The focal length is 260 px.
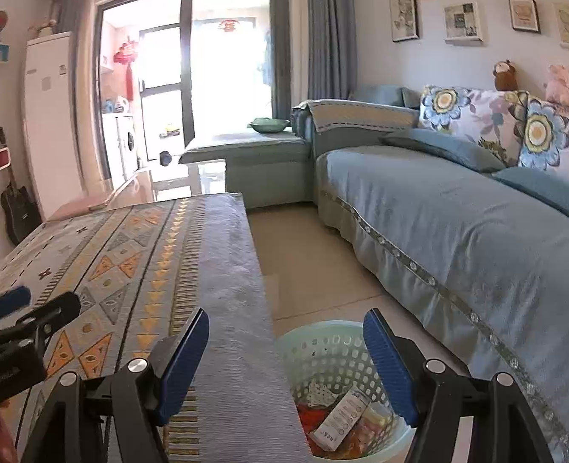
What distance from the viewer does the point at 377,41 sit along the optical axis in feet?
5.910

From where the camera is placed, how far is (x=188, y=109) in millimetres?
2249

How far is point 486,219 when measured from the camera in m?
0.468

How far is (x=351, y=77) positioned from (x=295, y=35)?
72.2 cm

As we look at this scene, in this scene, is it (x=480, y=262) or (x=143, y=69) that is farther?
(x=143, y=69)

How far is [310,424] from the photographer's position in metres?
0.372

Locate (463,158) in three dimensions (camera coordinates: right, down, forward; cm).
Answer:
(68.3, -29.5, 80.9)

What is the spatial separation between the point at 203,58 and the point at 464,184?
270.5 centimetres

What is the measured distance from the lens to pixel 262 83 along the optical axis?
254.6 cm

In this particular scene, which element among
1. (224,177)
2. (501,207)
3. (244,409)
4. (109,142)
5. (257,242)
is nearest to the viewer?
(244,409)

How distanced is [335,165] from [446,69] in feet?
3.757

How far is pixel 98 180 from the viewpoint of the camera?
204.9 cm

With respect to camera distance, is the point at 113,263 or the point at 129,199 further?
the point at 129,199

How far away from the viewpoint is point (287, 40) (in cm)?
215.1

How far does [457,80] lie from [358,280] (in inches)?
55.91

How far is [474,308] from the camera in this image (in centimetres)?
48.4

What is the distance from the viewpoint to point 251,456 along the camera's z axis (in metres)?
0.141

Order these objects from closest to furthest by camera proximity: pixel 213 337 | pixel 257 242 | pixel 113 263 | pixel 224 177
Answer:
pixel 213 337 < pixel 113 263 < pixel 224 177 < pixel 257 242

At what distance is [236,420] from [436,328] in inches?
25.92

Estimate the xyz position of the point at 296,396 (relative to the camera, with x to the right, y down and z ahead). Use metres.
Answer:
(0.023, 0.322, 0.438)

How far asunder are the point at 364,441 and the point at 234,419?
324 mm

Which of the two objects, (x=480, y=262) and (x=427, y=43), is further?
(x=427, y=43)

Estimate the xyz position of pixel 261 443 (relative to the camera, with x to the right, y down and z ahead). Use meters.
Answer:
(-0.019, 0.165, 0.155)
